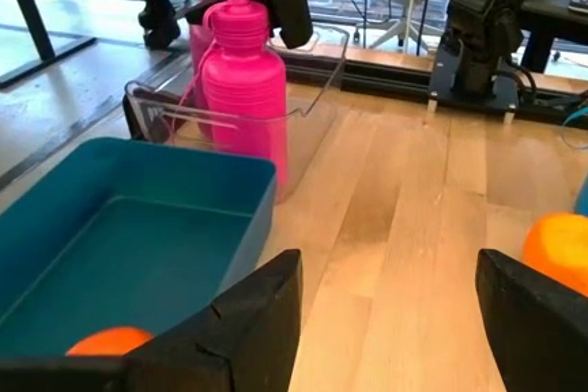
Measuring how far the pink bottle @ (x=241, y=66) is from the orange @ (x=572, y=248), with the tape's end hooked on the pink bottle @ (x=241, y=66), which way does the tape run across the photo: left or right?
Right.

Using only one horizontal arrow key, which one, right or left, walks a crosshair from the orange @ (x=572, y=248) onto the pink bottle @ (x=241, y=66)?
Left.

